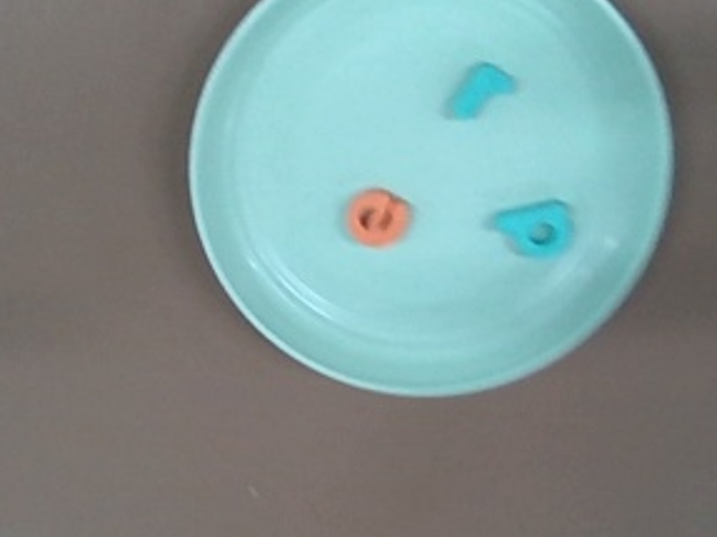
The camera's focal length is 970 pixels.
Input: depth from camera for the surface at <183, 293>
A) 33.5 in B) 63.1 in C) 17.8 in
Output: C
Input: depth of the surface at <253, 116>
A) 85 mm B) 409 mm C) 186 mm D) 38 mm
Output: B
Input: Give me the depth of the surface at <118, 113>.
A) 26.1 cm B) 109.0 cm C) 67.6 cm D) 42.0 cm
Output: D
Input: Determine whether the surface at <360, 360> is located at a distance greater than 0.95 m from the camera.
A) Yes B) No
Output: B
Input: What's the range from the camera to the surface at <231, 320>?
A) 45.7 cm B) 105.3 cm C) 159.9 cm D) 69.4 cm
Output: A
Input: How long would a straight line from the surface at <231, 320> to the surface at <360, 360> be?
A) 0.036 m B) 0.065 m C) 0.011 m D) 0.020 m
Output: B
